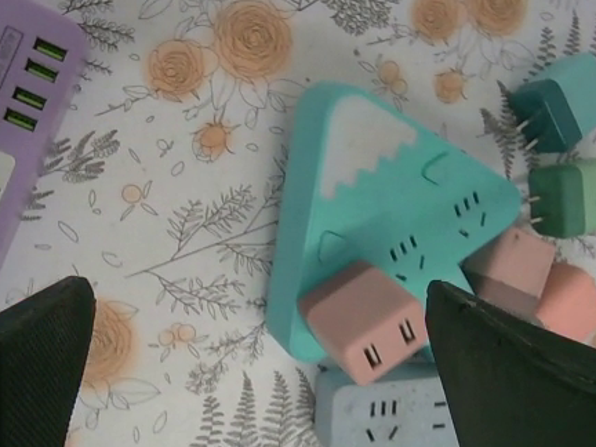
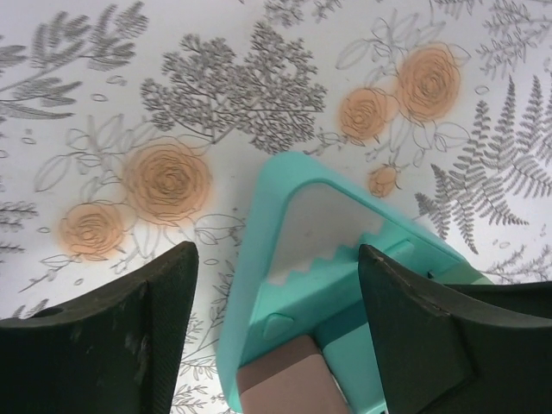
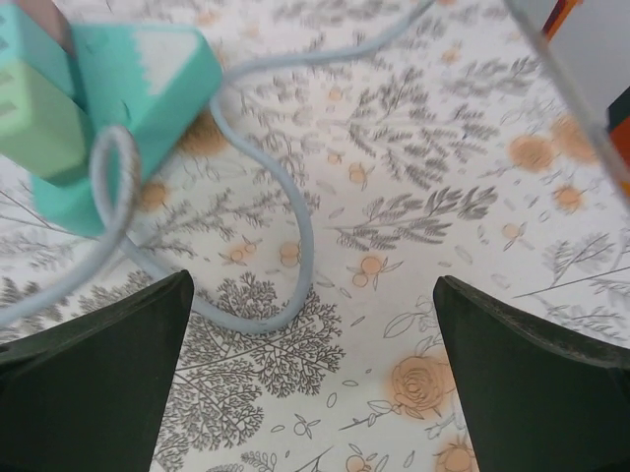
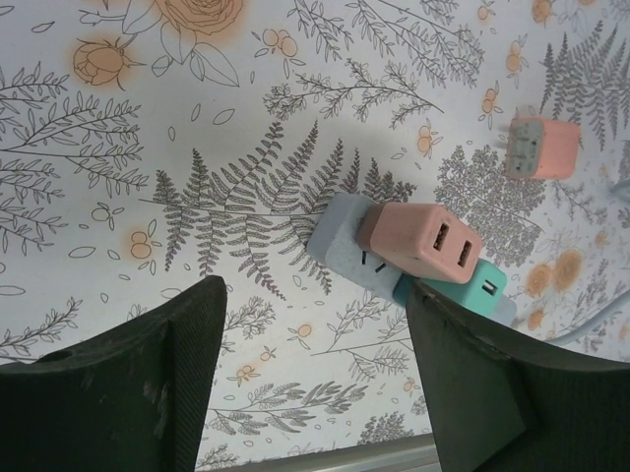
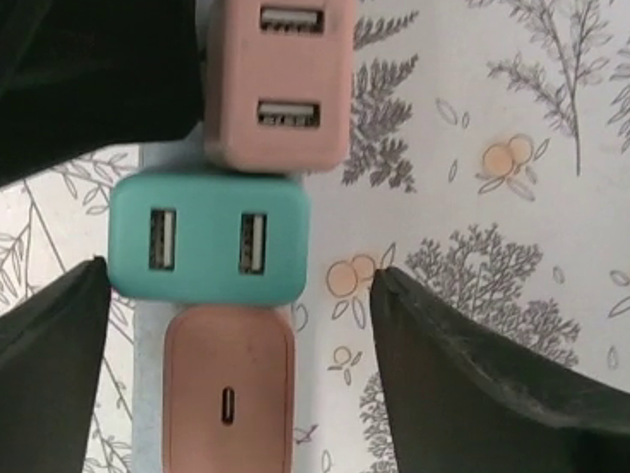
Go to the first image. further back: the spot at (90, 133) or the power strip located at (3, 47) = spot at (90, 133)
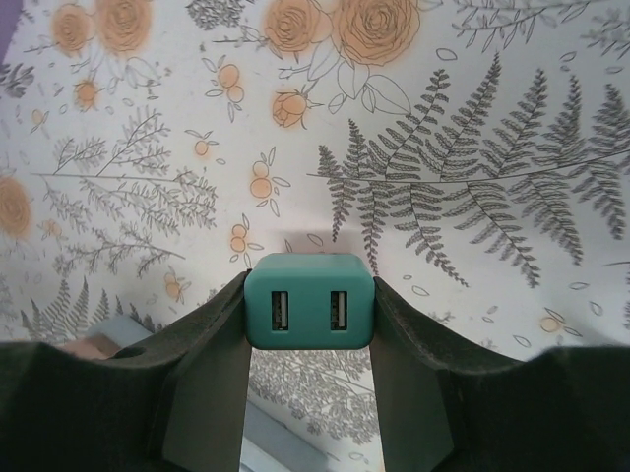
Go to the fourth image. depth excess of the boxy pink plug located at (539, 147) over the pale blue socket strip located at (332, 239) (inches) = 2.5
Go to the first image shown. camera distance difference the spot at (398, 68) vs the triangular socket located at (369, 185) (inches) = 1.8
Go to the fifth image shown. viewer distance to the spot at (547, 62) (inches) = 8.2
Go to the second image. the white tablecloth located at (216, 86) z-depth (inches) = 6.1
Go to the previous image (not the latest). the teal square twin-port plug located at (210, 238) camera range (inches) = 5.2
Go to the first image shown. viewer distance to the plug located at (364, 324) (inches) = 8.9
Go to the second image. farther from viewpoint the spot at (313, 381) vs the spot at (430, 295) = spot at (313, 381)
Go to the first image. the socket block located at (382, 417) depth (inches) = 11.6
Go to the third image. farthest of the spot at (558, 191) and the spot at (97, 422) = spot at (558, 191)
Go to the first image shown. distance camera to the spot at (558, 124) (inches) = 12.2
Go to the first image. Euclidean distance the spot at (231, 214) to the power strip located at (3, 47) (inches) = 5.1
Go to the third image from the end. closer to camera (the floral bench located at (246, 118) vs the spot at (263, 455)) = floral bench located at (246, 118)
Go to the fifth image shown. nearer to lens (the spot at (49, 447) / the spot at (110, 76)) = spot at (49, 447)
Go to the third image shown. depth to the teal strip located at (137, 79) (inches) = 8.6
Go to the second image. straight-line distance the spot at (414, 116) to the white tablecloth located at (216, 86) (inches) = 4.3
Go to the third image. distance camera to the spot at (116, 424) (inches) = 3.7
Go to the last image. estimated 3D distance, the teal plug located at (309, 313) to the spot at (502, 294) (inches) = 4.2
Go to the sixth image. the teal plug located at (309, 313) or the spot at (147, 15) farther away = spot at (147, 15)
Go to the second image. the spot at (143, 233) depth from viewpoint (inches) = 6.6
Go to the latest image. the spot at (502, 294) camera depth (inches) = 7.1
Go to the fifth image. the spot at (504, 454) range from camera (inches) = 3.0
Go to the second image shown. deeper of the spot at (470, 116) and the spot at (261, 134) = spot at (470, 116)
